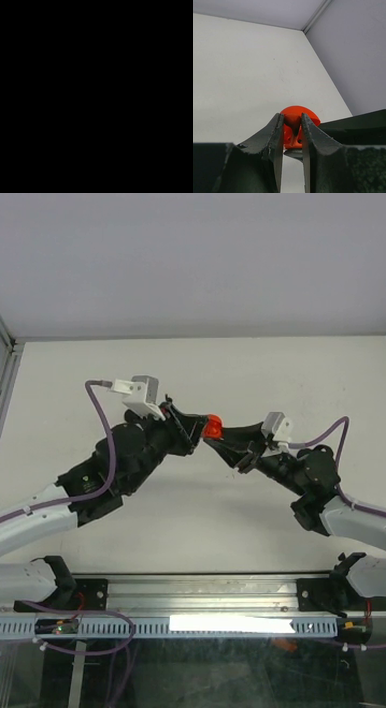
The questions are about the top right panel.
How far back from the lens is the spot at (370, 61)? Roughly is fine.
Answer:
65 cm
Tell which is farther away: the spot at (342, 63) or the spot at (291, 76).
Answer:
the spot at (342, 63)
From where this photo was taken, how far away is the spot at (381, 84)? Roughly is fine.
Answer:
63 cm
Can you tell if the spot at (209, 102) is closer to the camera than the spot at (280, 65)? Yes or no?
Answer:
yes
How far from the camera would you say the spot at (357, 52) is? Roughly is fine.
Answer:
68 cm
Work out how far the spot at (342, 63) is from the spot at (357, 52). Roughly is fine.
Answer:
9 cm
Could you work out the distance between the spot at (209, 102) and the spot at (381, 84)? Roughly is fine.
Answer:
62 cm
